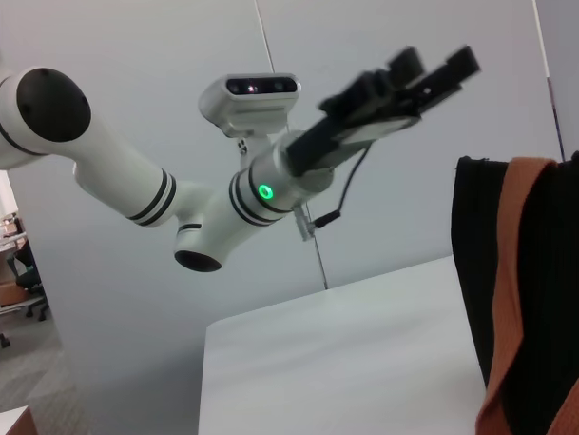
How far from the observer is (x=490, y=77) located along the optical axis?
883mm

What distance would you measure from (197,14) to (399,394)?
22.85 inches

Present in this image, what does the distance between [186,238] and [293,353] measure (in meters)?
0.196

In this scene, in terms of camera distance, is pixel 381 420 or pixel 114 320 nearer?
pixel 381 420

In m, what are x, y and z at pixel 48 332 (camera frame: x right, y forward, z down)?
(-1.641, 3.974, 0.786)

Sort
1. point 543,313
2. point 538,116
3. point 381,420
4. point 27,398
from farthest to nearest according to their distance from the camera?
1. point 27,398
2. point 538,116
3. point 381,420
4. point 543,313

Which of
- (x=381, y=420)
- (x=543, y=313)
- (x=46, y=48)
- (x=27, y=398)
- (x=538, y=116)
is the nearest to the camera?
(x=543, y=313)

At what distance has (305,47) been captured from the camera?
839 mm

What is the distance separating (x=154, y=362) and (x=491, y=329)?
2.107 ft

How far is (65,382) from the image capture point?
2.903 m

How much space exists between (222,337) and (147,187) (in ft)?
1.021

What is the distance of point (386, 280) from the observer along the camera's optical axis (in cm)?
85.8

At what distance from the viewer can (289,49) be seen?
0.837 m

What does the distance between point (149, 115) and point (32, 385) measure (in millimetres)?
2626

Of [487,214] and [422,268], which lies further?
[422,268]

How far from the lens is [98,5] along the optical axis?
31.38 inches

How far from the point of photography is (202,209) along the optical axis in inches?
22.95

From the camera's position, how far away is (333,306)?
80.1 centimetres

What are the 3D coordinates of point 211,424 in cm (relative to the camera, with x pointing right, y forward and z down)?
(-7.5, 55.8, 19.8)

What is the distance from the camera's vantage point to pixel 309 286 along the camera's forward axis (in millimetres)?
886

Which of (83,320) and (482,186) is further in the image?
(83,320)

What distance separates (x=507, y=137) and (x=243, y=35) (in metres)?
0.432

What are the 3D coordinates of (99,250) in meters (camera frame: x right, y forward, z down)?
(-0.275, 0.838, 0.048)
